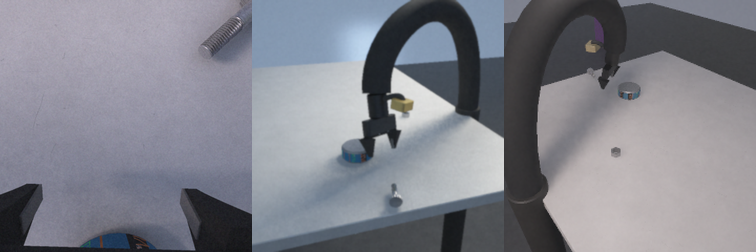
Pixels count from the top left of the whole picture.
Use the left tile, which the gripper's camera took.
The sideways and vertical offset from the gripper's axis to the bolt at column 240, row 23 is 8.7 centimeters right and 9.7 centimeters up.
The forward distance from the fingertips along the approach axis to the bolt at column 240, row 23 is 5.4 centimeters.
